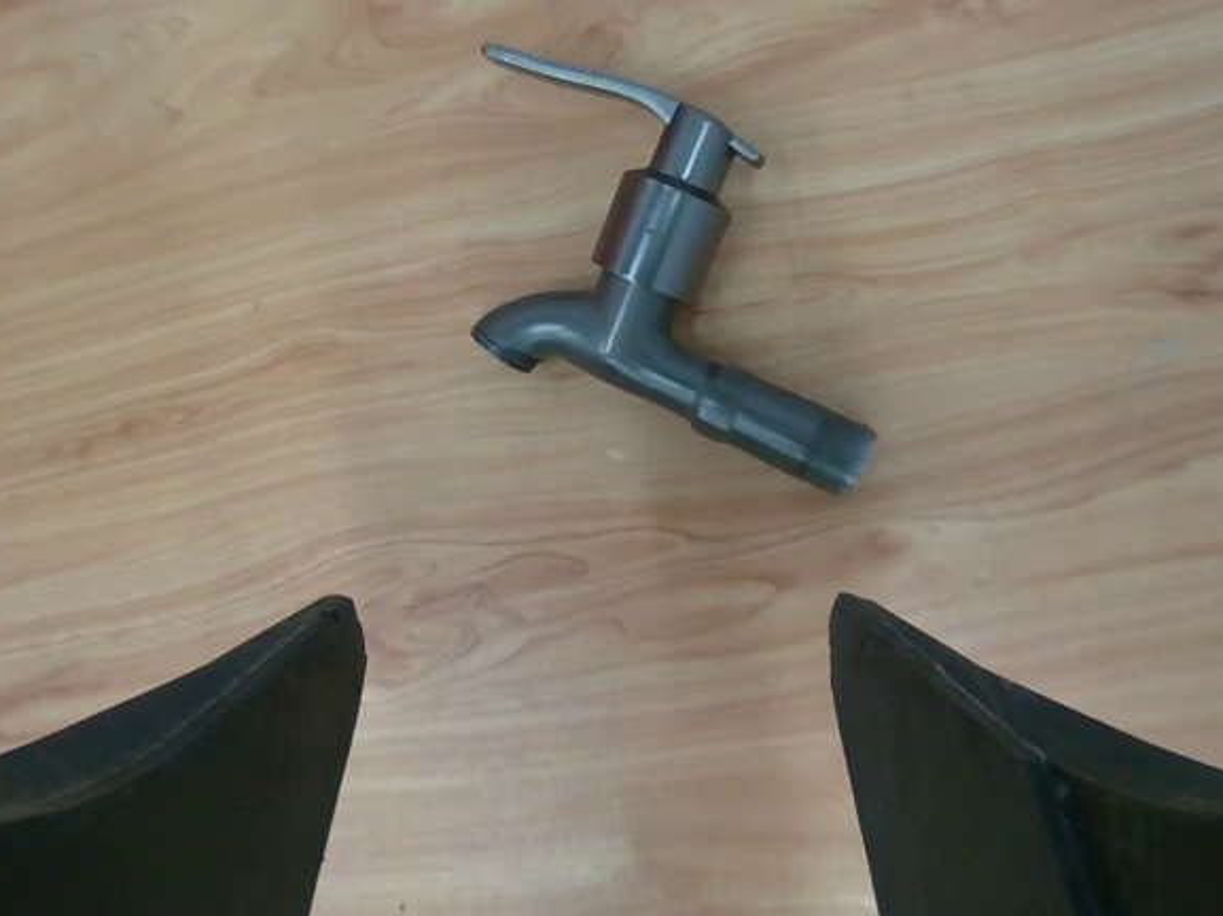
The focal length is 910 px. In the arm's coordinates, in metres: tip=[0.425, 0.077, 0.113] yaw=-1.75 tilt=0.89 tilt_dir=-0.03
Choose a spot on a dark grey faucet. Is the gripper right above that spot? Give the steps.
Dark grey faucet: at (603, 327)
Spot straight below the gripper: (649, 568)
Offset right in the picture ≈ -0.008 m
Offset up in the picture ≈ 0.063 m
Picture right, in the arm's axes = (cos(yaw), sin(yaw)) = (cos(-1.75), sin(-1.75)) = (-0.178, -0.984)
Picture up, in the arm's axes = (-sin(yaw), cos(yaw)) = (0.984, -0.178)
Move = offset right × picture right + offset up × picture up = -0.008 × (-0.178, -0.984) + 0.063 × (0.984, -0.178) = (0.063, -0.003) m
Target = tip + move = (0.425, 0.077) + (0.063, -0.003) = (0.488, 0.074) m
Distance to move = √(0.063² + (-0.003)²) = 0.063 m
Lined up (within 0.02 m)? 0.063 ≥ 0.02, so no
